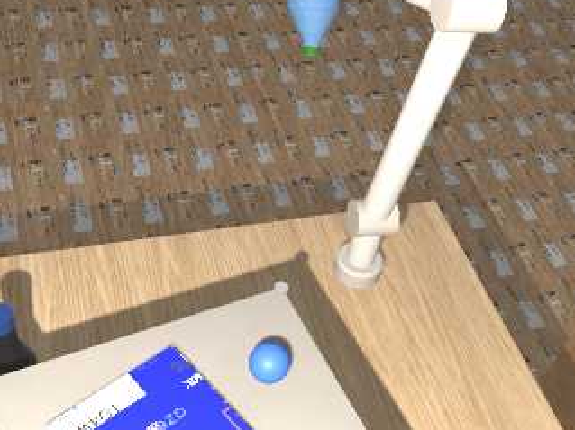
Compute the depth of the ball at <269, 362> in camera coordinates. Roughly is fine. Depth: 78 centimetres.
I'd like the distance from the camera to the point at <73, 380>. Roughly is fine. Estimated at 78 centimetres.
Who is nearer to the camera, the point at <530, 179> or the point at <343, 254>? The point at <343, 254> is closer.
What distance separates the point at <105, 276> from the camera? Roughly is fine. The camera is 117 centimetres from the point at <105, 276>.
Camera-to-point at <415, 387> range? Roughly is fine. 110 centimetres from the camera.
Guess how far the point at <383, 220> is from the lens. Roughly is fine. I'd say 111 centimetres.
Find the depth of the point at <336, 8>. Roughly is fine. Depth: 135 centimetres.
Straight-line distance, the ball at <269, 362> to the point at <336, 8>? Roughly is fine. roughly 76 centimetres
